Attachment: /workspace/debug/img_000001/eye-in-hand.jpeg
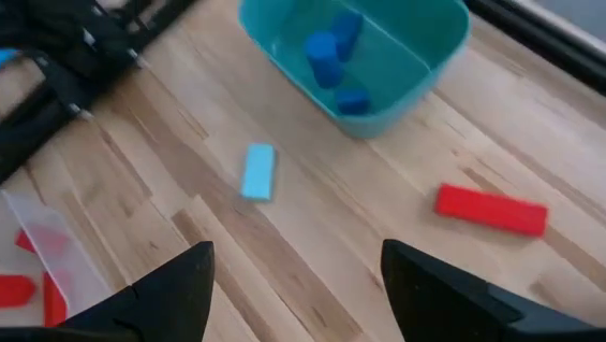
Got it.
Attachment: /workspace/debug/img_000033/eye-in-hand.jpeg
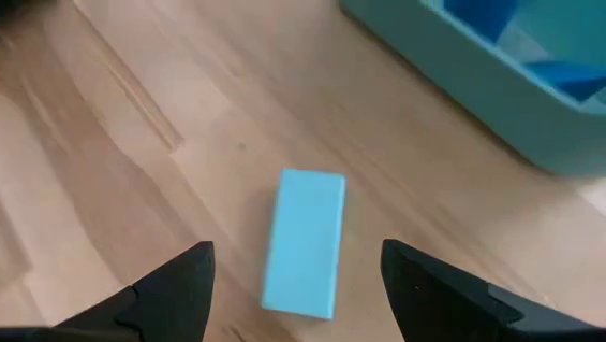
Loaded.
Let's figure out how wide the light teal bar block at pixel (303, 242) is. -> ~1.1 inches
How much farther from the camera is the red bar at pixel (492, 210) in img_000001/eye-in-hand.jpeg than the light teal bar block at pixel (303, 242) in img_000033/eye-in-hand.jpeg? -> 6.8 inches
